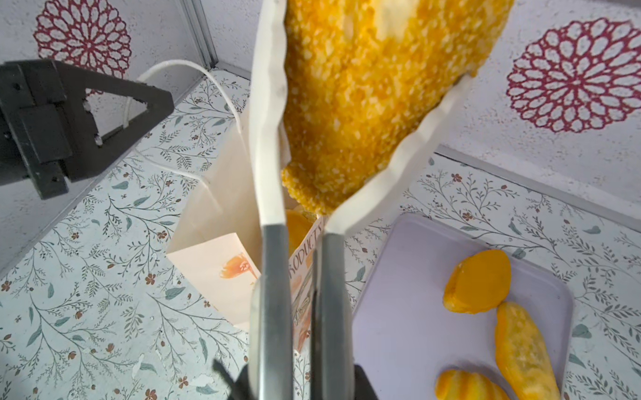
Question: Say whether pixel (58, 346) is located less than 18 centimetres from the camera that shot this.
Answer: No.

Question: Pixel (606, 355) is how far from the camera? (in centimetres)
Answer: 44.0 centimetres.

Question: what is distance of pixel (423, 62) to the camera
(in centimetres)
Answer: 10.0 centimetres.

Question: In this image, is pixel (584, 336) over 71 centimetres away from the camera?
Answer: No.

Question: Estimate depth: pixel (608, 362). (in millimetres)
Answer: 436 millimetres.

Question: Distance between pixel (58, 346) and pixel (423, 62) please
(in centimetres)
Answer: 61.0 centimetres.

